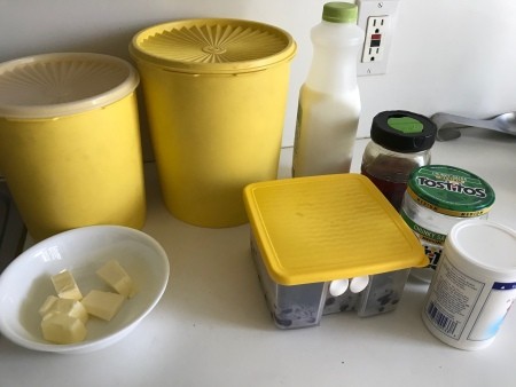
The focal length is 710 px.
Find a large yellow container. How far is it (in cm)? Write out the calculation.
Pixel: (215, 111)
Edges: (210, 226), (217, 20)
Span in pixels = √((217 − 210)² + (226 − 20)²) = 206 px
Actual span ≈ 22.5 cm
Distance from the camera = focal length × actual span / span in pixels = 710 × 22.5 / 206 = 77.5 cm
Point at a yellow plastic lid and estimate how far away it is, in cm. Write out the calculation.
Pixel: (329, 229)
Edges: (249, 215), (421, 245)
Span in pixels = √((421 − 249)² + (245 − 215)²) = 175 px
Actual span ≈ 17.6 cm
Distance from the camera = focal length × actual span / span in pixels = 710 × 17.6 / 175 = 71.4 cm
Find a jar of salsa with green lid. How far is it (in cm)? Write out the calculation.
Pixel: (442, 206)
Edges: (411, 274), (463, 170)
Span in pixels = √((463 − 411)² + (274 − 170)²) = 116 px
Actual span ≈ 12.0 cm
Distance from the camera = focal length × actual span / span in pixels = 710 × 12.0 / 116 = 73.4 cm
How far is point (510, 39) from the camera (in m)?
1.006
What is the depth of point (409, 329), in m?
0.719
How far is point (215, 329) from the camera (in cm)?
71.3
